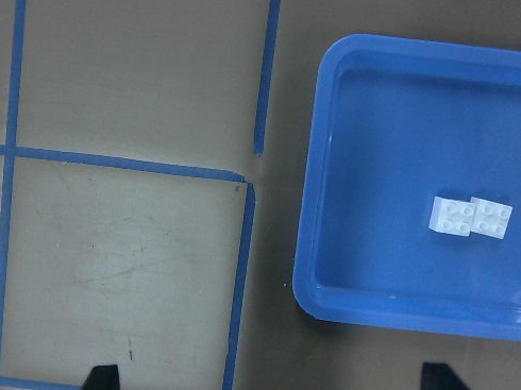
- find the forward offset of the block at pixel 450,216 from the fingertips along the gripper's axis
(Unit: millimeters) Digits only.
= 307
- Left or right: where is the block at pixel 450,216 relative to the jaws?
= right
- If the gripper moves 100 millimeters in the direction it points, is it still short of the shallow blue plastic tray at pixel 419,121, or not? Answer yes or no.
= Yes
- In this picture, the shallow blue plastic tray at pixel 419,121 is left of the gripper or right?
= right
